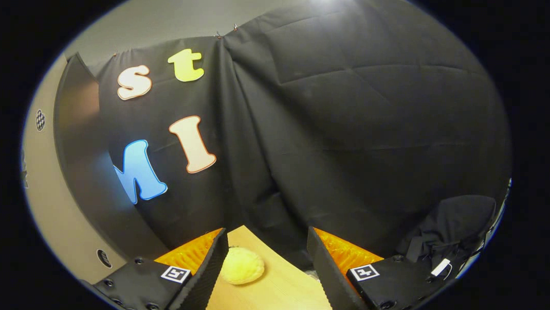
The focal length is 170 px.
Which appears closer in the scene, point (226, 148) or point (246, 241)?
point (246, 241)

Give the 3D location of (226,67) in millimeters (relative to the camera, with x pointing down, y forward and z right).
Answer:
(-607, 840, -285)

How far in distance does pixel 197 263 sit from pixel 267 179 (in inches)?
32.97

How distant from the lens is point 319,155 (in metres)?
0.744

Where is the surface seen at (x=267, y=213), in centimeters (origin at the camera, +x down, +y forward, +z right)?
(40.7, 95.3, -4.6)

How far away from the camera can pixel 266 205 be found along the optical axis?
94.5 cm

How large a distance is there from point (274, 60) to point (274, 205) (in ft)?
2.968

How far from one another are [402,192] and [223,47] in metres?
1.384

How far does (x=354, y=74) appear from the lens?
0.539 metres

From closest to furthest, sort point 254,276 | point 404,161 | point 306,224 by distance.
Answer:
point 254,276 < point 404,161 < point 306,224

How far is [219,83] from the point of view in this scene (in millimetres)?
842

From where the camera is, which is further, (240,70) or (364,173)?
(240,70)

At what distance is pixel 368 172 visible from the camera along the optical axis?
2.111ft

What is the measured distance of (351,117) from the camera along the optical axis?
611 millimetres

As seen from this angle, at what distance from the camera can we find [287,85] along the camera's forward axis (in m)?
0.702

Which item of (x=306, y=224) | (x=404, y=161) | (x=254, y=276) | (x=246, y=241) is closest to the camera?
(x=254, y=276)

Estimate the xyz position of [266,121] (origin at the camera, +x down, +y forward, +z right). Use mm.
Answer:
(-189, 808, -44)

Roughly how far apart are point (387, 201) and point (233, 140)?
2.872ft

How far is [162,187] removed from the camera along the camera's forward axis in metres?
0.620

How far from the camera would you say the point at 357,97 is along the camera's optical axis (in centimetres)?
56.8

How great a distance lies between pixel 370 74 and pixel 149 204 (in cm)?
113.9

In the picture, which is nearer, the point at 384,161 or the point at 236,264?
the point at 236,264

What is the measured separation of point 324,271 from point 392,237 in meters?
0.946
